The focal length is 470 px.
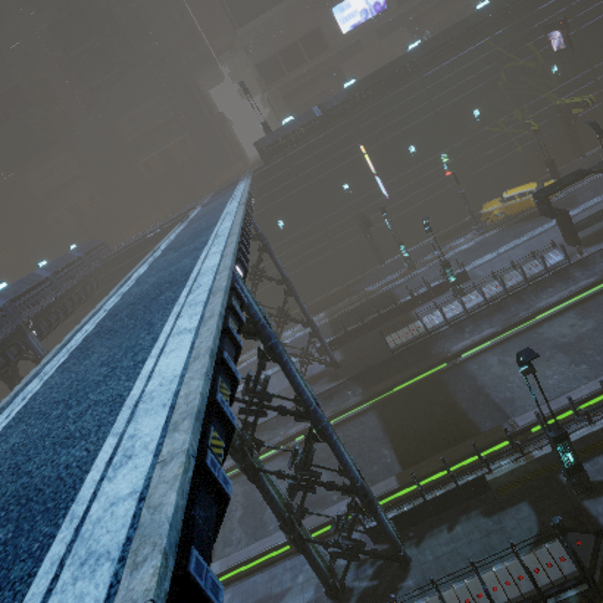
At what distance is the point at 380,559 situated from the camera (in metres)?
16.8

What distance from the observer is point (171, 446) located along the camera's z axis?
3794 mm

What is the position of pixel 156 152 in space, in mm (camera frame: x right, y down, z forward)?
(-15749, -16276, 48894)

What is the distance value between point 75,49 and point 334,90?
26654 mm

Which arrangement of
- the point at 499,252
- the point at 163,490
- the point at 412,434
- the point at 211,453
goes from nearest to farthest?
the point at 163,490
the point at 211,453
the point at 412,434
the point at 499,252

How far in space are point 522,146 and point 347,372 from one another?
82.0 feet

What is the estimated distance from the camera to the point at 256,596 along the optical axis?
17.9 metres

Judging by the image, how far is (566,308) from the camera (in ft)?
82.4

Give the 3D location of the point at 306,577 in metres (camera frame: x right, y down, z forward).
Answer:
(0.11, 9.77, 17.60)

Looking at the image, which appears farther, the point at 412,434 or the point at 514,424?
the point at 412,434

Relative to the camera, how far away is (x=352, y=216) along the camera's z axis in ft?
129

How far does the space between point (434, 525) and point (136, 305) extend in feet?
42.1

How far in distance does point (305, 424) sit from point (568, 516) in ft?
45.4

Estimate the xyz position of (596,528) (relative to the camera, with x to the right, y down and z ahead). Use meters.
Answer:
(8.02, 6.15, 14.00)

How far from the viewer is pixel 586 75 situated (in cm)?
3735

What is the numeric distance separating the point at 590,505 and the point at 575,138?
32.9m

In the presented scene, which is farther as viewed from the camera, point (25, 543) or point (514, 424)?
point (514, 424)

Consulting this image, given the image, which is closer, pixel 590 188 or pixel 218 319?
pixel 218 319

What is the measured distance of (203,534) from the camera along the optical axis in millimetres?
4680

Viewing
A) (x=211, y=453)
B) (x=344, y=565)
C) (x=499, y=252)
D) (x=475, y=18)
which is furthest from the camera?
(x=475, y=18)

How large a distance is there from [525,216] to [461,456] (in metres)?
21.8

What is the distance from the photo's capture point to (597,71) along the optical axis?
37.3 m

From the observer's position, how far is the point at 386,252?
4078 cm
